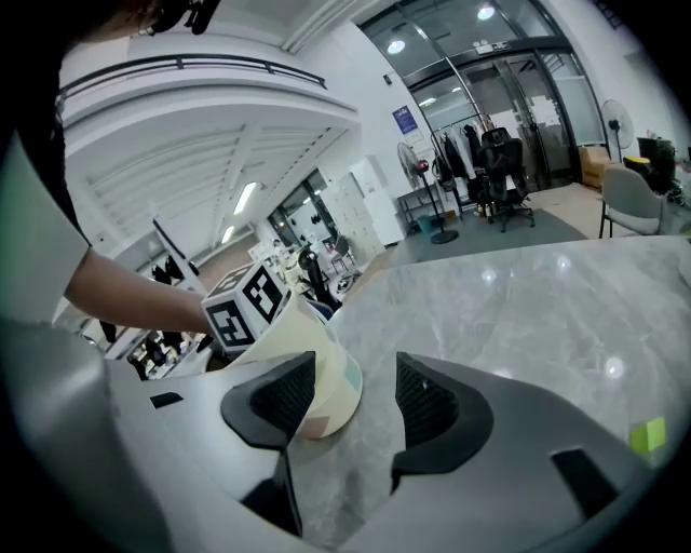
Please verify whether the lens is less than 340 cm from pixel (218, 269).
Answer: No
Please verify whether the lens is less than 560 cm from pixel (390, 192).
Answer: Yes
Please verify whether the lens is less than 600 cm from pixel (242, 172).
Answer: Yes
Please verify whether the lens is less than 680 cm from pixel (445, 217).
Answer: Yes
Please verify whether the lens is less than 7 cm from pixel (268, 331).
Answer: No
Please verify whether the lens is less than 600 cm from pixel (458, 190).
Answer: Yes
